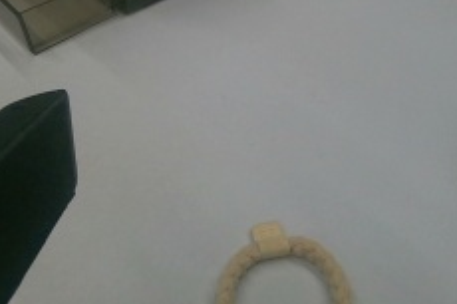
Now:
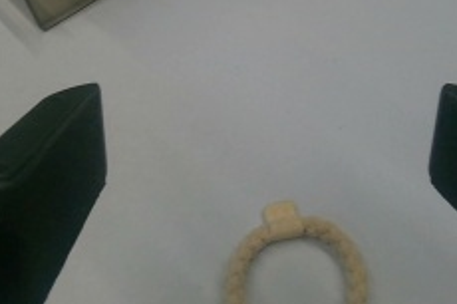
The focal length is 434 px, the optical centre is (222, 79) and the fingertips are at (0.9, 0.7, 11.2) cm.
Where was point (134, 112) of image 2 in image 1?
[121, 134]
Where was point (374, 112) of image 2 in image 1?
[355, 143]
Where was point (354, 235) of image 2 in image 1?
[338, 254]
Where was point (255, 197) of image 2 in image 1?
[242, 218]
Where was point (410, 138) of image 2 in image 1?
[390, 167]
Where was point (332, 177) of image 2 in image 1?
[316, 201]
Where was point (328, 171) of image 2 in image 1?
[312, 195]
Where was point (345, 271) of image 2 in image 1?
[329, 287]
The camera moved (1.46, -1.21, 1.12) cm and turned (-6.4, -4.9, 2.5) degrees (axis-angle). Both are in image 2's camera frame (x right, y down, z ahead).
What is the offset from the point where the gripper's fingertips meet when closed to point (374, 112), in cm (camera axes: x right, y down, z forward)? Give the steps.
In image 1: (355, 143)
Lens distortion: small
With the camera's turn undone = (355, 143) rotated by (6.4, 4.9, -2.5) degrees = (397, 88)
Shift in y = 88 - 112 = -24 px
Pixels from centre = 88 - 79 = 9 px
Depth = (focal length * move down - pixels from centre * move ahead) / shift = (434 * (-1.21) - 9 * 1.12) / (-24) = (-525.14 - 10.08) / (-24) = -535.22 / (-24) = 22.3 cm
Right of the camera = (x - centre x) * depth / focal length = (374 - 222) * 22.3 / 434 = 7.8 cm
Down from the camera = (y - centre y) * depth / focal length = (112 - 79) * 22.3 / 434 = 1.7 cm
Offset = (right, down, depth) - fingertips = (7.8, 1.7, 22.3) - (0.9, 0.7, 11.2) = (6.9, 1.0, 11.1) cm
Between the fingers? no
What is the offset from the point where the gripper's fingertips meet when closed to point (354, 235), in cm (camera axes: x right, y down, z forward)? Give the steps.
In image 1: (338, 254)
Lens distortion: small
With the camera's turn undone = (338, 254) rotated by (6.4, 4.9, -2.5) degrees = (380, 198)
Shift in y = 198 - 235 = -37 px
Pixels from centre = 198 - 79 = 119 px
Depth = (focal length * move down - pixels from centre * move ahead) / shift = (434 * (-1.21) - 119 * 1.12) / (-37) = (-525.14 - 133.28) / (-37) = -658.42 / (-37) = 17.8 cm
Right of the camera = (x - centre x) * depth / focal length = (354 - 222) * 17.8 / 434 = 5.4 cm
Down from the camera = (y - centre y) * depth / focal length = (235 - 79) * 17.8 / 434 = 6.4 cm
Offset = (right, down, depth) - fingertips = (5.4, 6.4, 17.8) - (0.9, 0.7, 11.2) = (4.5, 5.7, 6.6) cm
Between the fingers? no
